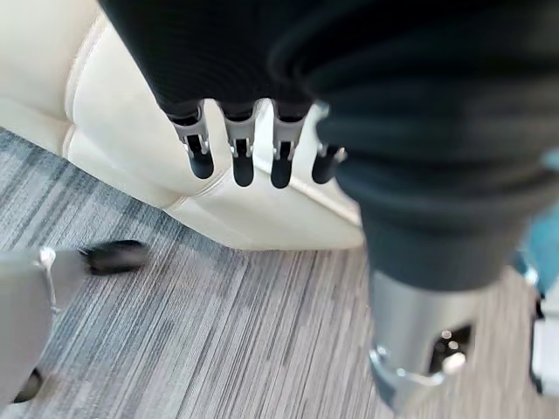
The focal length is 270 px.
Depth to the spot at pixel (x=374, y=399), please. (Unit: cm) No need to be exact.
It's 92 centimeters away.
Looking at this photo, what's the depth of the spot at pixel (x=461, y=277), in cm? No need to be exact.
Approximately 6 centimeters.
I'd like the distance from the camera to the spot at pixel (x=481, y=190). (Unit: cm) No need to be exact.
It's 5 centimeters away.
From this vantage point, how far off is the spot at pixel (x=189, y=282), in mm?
636 millimeters, roughly.
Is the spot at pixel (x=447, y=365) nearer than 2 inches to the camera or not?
no
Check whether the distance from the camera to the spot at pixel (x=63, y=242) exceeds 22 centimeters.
yes
